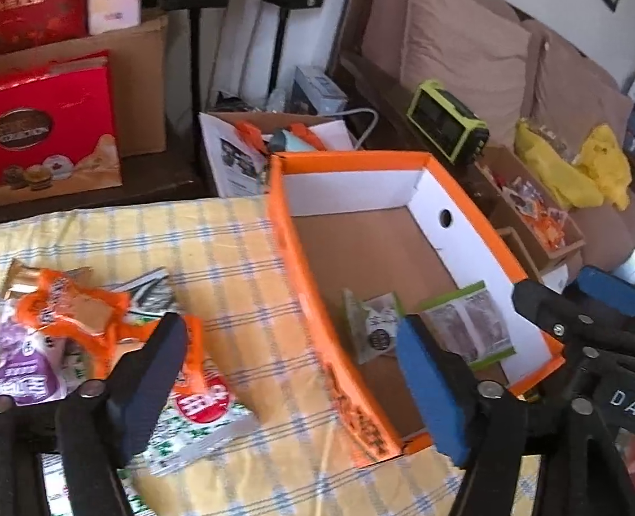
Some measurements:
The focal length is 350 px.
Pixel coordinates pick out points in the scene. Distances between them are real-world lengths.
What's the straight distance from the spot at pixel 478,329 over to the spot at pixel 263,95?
about 942 millimetres
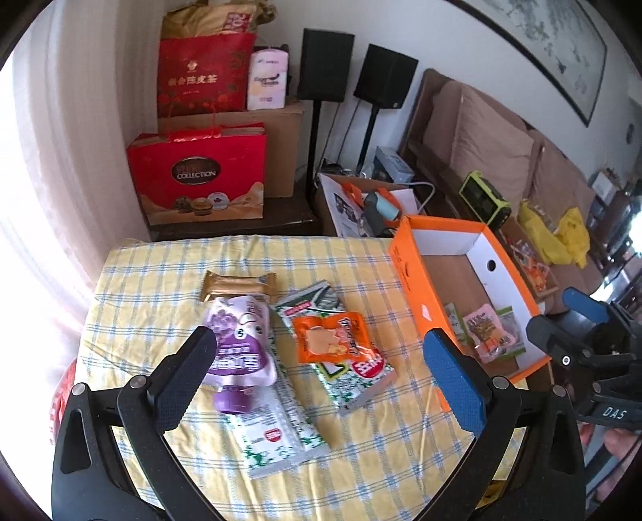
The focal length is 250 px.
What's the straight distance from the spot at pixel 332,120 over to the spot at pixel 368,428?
about 984 millimetres
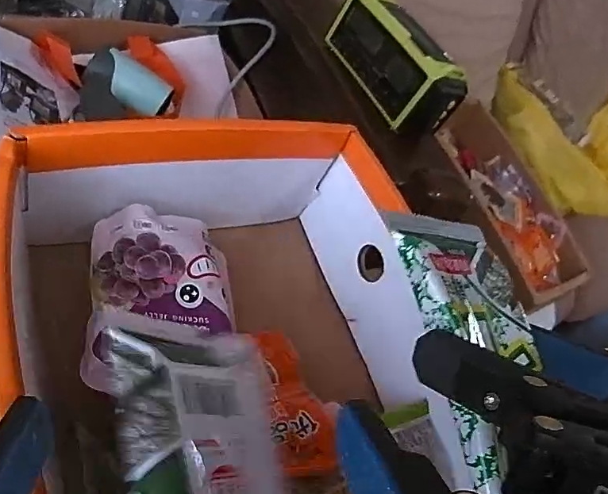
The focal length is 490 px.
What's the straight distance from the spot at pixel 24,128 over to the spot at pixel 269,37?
about 563 millimetres
